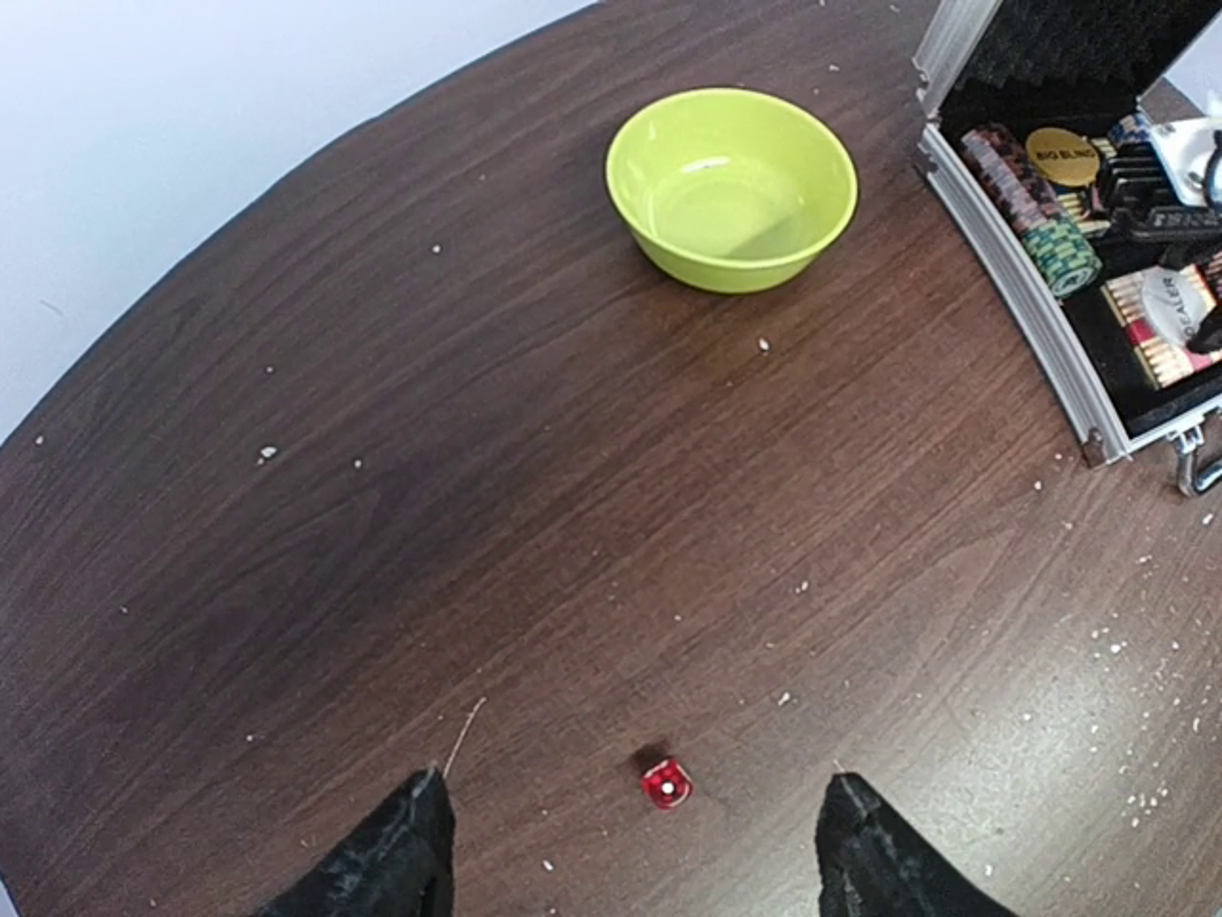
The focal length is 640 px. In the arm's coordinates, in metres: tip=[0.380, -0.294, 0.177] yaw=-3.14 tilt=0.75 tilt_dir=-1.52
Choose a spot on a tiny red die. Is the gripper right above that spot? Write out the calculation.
Tiny red die: at (669, 784)
Where the gripper would land: (653, 737)
Gap right in the picture ≈ 0.006 m
Gap up in the picture ≈ -0.019 m
Picture right, in the arm's axes = (cos(yaw), sin(yaw)) = (cos(-3.14), sin(-3.14)) = (-1.000, -0.002)
Picture up, in the arm's axes = (-sin(yaw), cos(yaw)) = (0.002, -1.000)
Move = gap right × picture right + gap up × picture up = 0.006 × (-1.000, -0.002) + (-0.019) × (0.002, -1.000) = (-0.006, 0.019) m
Goal = tip + move = (0.380, -0.294) + (-0.006, 0.019) = (0.374, -0.275) m
Length of the move = √((-0.006)² + 0.019²) = 0.01992 m
Lined up (within 0.02 m)? 0.01992 < 0.02, so yes
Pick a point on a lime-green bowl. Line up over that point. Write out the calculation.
Lime-green bowl: at (732, 182)
Where the gripper would land: (653, 737)
Gap right in the picture ≈ 0.043 m
Gap up in the picture ≈ 0.265 m
Picture right, in the arm's axes = (cos(yaw), sin(yaw)) = (cos(-3.14), sin(-3.14)) = (-1.000, -0.002)
Picture up, in the arm's axes = (-sin(yaw), cos(yaw)) = (0.002, -1.000)
Move = gap right × picture right + gap up × picture up = 0.043 × (-1.000, -0.002) + 0.265 × (0.002, -1.000) = (-0.042, -0.265) m
Goal = tip + move = (0.380, -0.294) + (-0.042, -0.265) = (0.338, -0.559) m
Length of the move = √((-0.042)² + (-0.265)²) = 0.268 m
Already lined up (within 0.02 m)? 0.268 ≥ 0.02, so no
